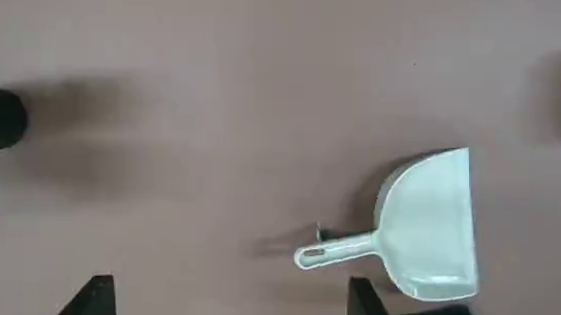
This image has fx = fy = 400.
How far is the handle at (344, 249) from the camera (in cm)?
57.3
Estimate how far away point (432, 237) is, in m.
0.632
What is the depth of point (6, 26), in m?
0.603
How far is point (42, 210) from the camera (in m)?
0.633
